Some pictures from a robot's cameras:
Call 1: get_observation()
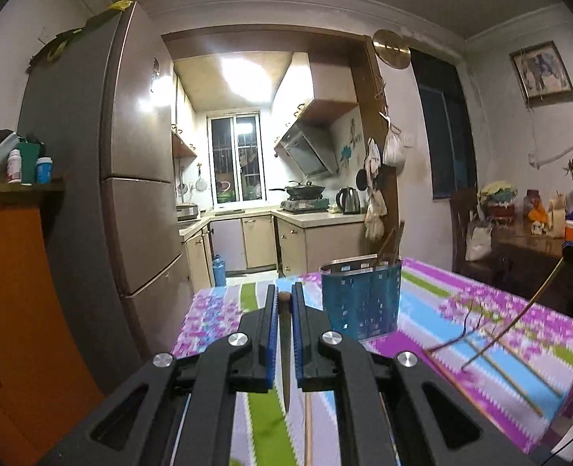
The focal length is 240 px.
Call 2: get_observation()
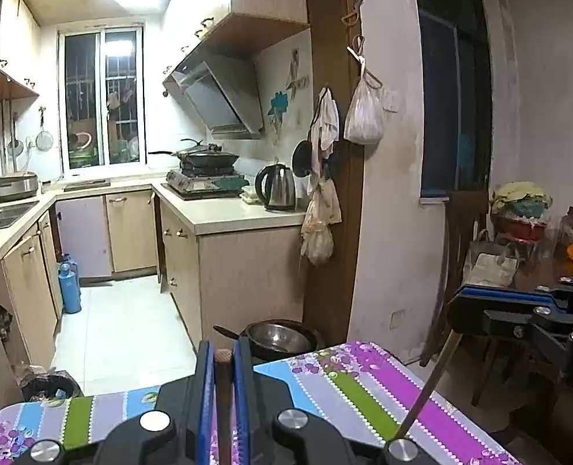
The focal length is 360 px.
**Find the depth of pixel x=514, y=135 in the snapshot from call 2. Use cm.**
185

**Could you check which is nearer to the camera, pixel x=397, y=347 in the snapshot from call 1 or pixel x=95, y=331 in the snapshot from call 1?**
pixel x=397, y=347 in the snapshot from call 1

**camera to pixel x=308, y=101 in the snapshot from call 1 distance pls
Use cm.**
166

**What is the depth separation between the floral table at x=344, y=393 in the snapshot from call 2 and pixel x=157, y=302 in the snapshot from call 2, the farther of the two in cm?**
178

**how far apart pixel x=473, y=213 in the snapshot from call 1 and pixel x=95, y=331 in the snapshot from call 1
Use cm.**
251

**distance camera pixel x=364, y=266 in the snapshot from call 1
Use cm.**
44

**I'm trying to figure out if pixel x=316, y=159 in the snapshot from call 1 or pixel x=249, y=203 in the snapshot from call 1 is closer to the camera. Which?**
pixel x=316, y=159 in the snapshot from call 1

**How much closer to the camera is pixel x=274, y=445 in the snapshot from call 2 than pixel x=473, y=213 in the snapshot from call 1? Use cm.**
154

